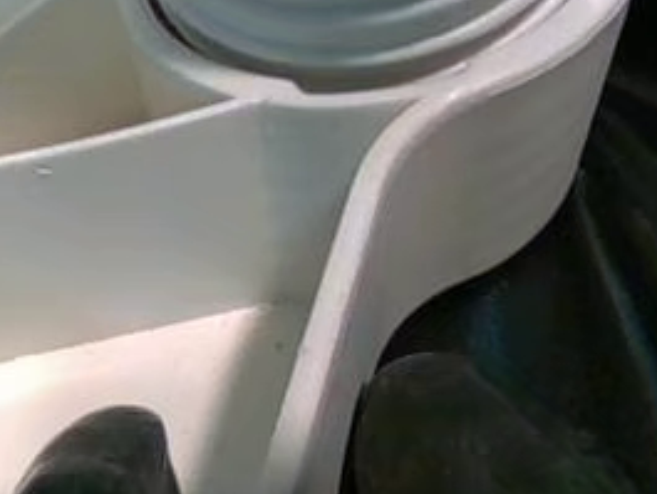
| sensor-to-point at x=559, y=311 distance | 126 mm. |
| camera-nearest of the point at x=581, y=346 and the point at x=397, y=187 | The point at x=397, y=187. |
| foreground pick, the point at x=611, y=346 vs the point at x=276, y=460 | The point at x=276, y=460. |
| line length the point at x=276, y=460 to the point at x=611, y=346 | 58 mm. |
